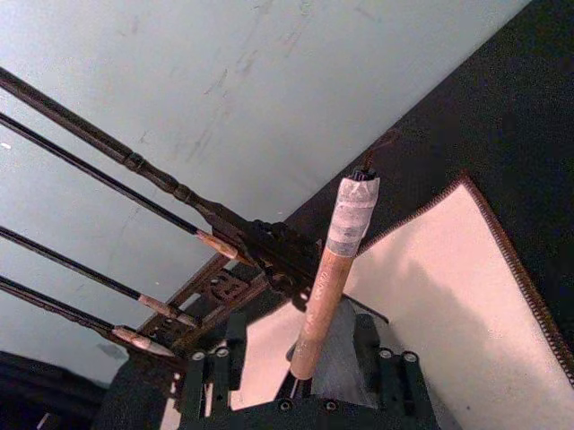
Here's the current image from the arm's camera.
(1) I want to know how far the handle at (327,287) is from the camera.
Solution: 16 centimeters
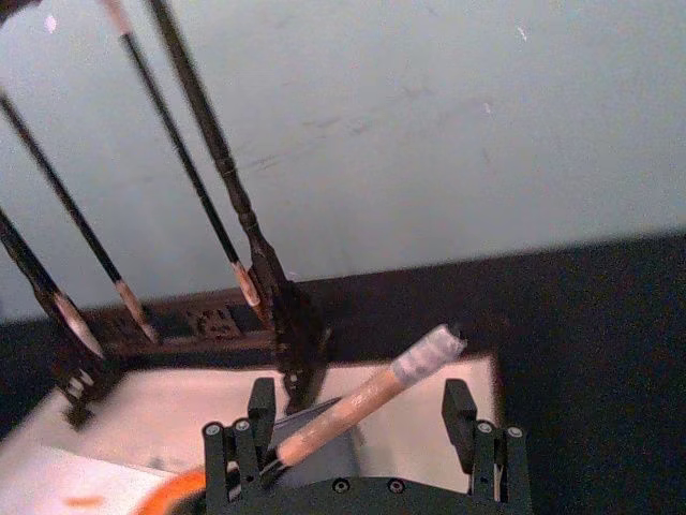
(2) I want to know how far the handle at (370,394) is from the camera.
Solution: 19 centimeters
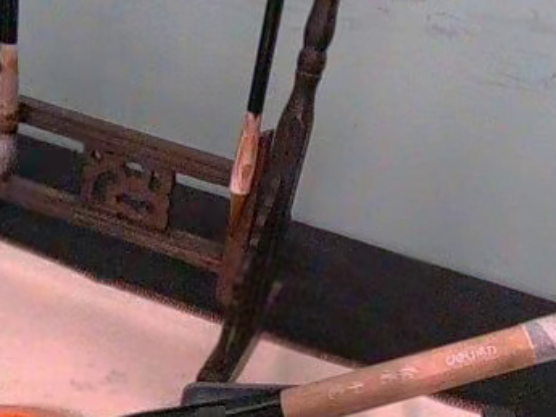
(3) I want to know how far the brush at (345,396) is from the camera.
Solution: 20 centimeters
